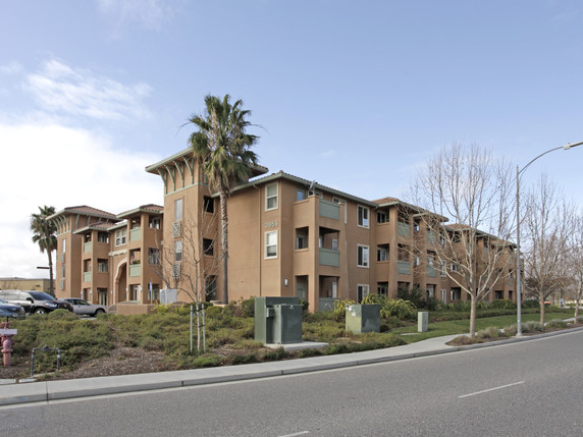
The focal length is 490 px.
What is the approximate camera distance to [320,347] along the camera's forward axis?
15.8 metres

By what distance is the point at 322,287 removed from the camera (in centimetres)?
3071

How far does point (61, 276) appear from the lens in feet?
164

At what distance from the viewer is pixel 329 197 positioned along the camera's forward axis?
31397mm

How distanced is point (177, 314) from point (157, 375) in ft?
39.7

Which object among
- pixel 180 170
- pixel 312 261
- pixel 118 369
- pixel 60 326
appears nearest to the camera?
pixel 118 369

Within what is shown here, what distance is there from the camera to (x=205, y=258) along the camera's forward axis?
3050 cm

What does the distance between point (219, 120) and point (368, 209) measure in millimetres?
12269

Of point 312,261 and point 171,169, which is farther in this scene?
point 171,169

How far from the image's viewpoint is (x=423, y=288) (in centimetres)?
3687

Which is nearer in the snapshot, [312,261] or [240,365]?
[240,365]

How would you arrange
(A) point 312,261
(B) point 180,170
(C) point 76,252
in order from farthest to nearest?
(C) point 76,252 > (B) point 180,170 > (A) point 312,261

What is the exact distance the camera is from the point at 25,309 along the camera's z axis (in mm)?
30314

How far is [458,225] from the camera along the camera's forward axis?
23600 mm

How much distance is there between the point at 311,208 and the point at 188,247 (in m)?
8.11

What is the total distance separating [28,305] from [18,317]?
991 cm

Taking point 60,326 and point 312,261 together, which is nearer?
point 60,326

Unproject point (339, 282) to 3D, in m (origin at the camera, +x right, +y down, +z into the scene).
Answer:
(2.97, 3.94, 29.90)

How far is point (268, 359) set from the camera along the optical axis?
44.9 feet

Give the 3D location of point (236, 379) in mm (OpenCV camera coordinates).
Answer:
(-1251, 3693, 11146)

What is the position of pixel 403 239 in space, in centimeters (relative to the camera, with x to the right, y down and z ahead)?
(712, 137, 3112)

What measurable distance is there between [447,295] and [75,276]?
35.5 m

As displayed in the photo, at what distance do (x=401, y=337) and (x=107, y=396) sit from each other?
40.9 ft
